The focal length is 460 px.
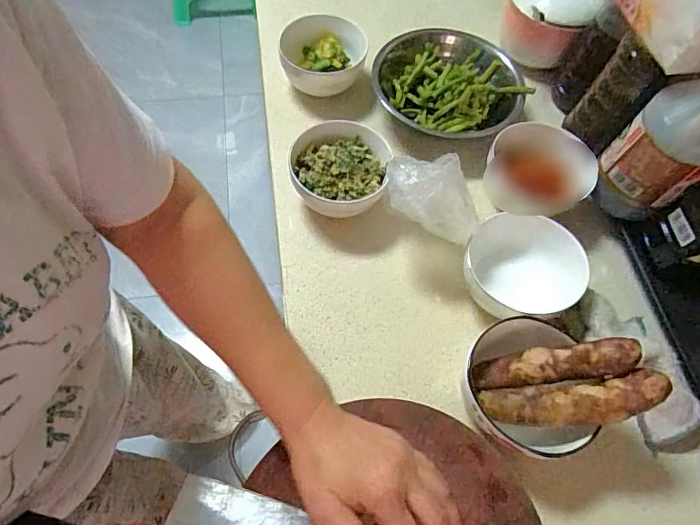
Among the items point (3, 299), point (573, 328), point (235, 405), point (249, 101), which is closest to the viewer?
point (3, 299)

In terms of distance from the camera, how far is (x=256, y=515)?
353 mm

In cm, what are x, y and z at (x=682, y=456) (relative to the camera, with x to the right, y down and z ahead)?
(30.3, 17.7, 45.3)

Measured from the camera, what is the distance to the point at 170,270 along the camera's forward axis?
1.114 feet

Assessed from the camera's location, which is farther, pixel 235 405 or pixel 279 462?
pixel 235 405

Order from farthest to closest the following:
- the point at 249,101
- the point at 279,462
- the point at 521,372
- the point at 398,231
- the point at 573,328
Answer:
the point at 249,101 > the point at 398,231 > the point at 573,328 > the point at 521,372 > the point at 279,462

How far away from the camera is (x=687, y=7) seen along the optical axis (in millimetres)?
394

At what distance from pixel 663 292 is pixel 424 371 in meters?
0.273

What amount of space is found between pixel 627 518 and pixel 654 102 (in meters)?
0.375

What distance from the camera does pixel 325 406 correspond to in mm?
354

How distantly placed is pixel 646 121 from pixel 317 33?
38.7 centimetres

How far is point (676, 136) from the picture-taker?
43.6 cm

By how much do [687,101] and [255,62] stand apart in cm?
163.8

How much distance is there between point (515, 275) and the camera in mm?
499

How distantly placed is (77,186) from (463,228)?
333 millimetres

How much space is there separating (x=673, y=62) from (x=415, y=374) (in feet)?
1.160

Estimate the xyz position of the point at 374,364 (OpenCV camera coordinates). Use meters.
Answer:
(0.022, 0.101, 0.462)

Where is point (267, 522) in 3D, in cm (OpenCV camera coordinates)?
(-6.4, 19.9, 35.1)

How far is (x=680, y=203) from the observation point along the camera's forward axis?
477mm

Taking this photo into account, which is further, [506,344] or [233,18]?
[233,18]

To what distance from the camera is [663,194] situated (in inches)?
18.99

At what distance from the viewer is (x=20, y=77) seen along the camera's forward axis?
200 mm

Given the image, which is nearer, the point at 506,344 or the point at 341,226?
the point at 506,344
